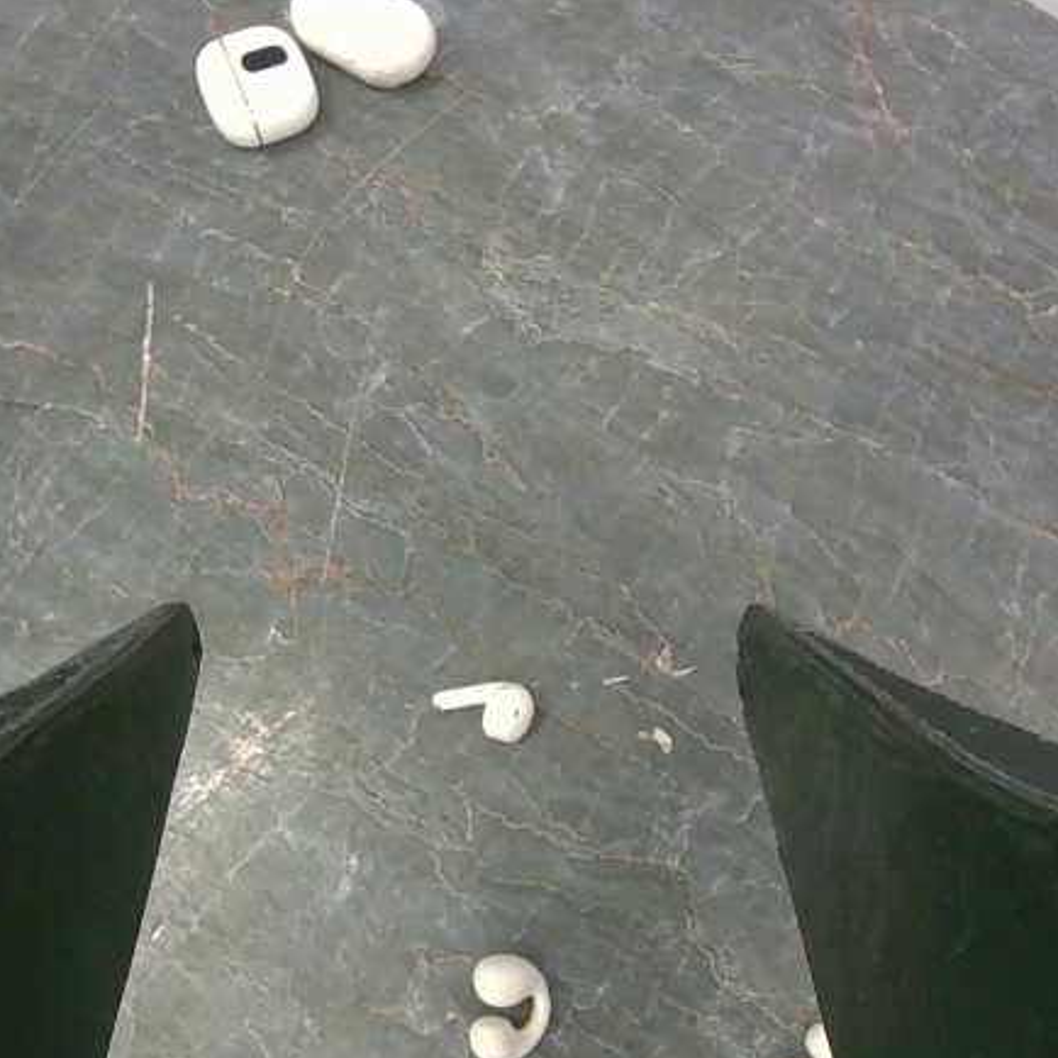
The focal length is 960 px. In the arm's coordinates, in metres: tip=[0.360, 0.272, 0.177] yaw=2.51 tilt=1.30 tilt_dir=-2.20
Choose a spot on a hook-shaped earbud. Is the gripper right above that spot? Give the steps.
Hook-shaped earbud: pixel (503, 1047)
Where the gripper would land: (478, 787)
Offset right in the picture ≈ 0.006 m
Offset up in the picture ≈ -0.071 m
Picture right, in the arm's axes = (cos(yaw), sin(yaw)) = (cos(2.51), sin(2.51)) = (-0.807, 0.590)
Picture up, in the arm's axes = (-sin(yaw), cos(yaw)) = (-0.590, -0.807)
Move = offset right * picture right + offset up * picture up = 0.006 * (-0.807, 0.590) + (-0.071) * (-0.590, -0.807) = (0.037, 0.061) m
New position = tip + move = (0.360, 0.272) + (0.037, 0.061) = (0.397, 0.333) m
Length of the move = sqrt(0.037^2 + 0.061^2) = 0.071 m
Lined up (within 0.02 m)? 0.071 >= 0.02, so no
